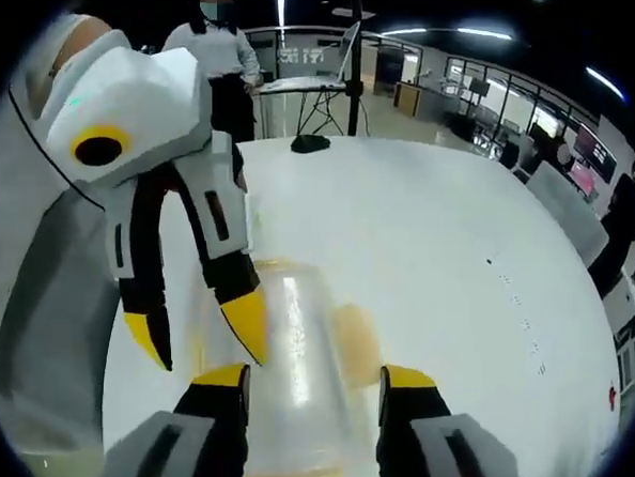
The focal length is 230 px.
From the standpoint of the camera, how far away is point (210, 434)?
4.0cm

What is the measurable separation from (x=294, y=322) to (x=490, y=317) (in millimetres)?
268

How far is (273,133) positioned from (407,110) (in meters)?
3.565

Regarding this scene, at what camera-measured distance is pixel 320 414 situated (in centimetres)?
16.2

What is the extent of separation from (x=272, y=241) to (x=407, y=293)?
0.196 m

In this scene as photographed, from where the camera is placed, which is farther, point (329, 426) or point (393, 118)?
point (393, 118)

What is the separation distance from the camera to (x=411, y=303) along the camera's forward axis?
0.250m

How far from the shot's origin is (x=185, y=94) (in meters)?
0.070

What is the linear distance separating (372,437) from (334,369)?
0.084 m

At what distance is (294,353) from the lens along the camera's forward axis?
0.206 metres

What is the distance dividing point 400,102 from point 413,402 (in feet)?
17.359

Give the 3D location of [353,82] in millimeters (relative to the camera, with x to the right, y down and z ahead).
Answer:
(134, -576, 677)

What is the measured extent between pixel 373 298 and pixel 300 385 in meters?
0.129

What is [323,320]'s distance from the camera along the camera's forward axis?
233 millimetres

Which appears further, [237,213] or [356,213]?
[356,213]

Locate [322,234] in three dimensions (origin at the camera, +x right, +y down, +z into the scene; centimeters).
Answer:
(0.7, -0.5, 32.5)

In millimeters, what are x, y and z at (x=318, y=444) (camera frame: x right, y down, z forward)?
(2, 185, 140)

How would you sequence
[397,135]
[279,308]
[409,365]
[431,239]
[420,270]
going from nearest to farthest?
[409,365] → [279,308] → [420,270] → [431,239] → [397,135]

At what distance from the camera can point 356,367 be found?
0.197 metres

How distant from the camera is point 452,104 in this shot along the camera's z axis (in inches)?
138.86

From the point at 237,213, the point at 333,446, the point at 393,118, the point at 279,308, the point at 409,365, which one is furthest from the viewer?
the point at 393,118

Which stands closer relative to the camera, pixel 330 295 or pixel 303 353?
pixel 303 353

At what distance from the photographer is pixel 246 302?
0.110 metres
